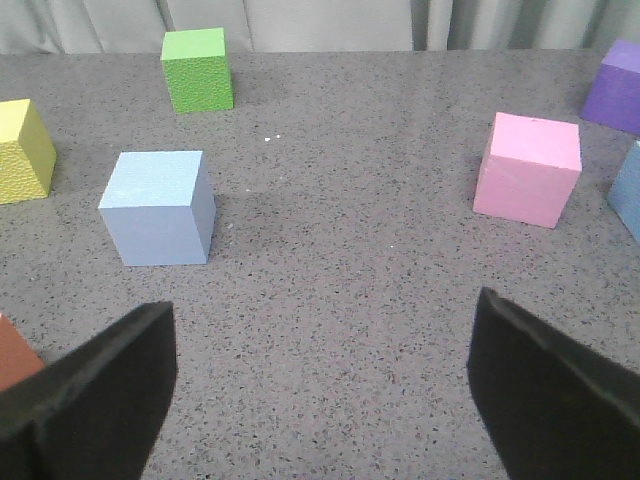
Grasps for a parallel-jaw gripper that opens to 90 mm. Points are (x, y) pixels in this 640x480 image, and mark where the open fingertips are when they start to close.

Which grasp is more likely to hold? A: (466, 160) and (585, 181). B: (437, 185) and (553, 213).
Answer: A

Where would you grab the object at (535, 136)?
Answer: [[470, 160], [581, 181]]

